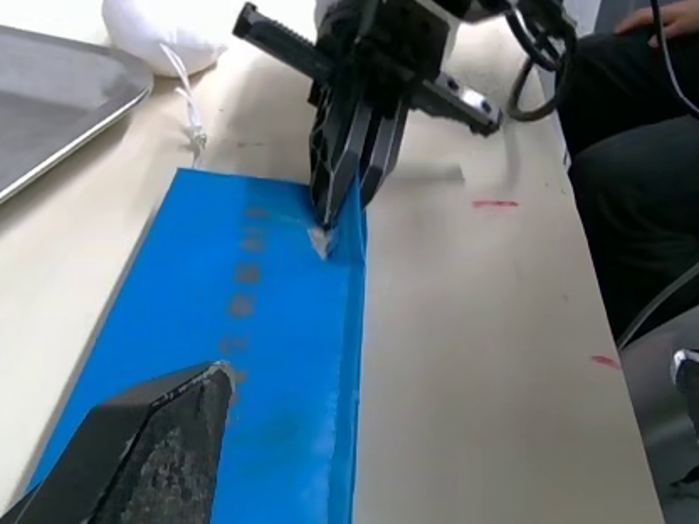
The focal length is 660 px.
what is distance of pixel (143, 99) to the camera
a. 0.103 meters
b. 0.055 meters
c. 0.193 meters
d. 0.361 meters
d. 0.361 meters
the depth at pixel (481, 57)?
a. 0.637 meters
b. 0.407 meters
b. 0.407 meters
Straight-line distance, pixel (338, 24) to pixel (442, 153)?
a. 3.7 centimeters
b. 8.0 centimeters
b. 8.0 centimeters
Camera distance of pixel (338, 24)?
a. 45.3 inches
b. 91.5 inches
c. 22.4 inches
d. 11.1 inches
d. 11.1 inches
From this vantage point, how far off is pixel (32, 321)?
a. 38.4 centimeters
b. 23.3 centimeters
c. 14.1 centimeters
b. 23.3 centimeters
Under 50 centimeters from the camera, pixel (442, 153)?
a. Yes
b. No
a. Yes
